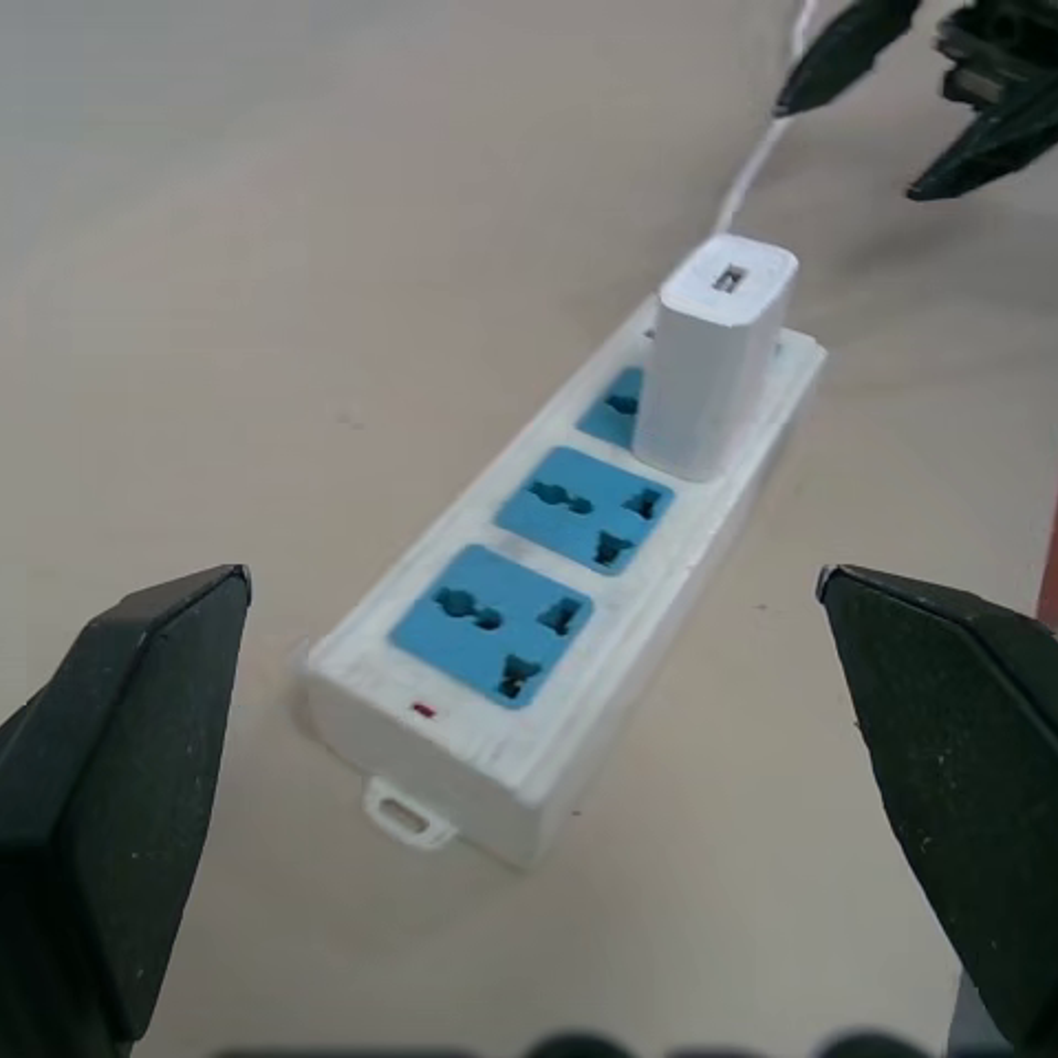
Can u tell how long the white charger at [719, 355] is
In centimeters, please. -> 5.7 cm
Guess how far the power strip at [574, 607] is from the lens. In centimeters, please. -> 19.0 cm
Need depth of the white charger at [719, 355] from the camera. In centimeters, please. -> 18.9 cm
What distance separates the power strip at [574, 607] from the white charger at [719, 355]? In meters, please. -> 0.063 m
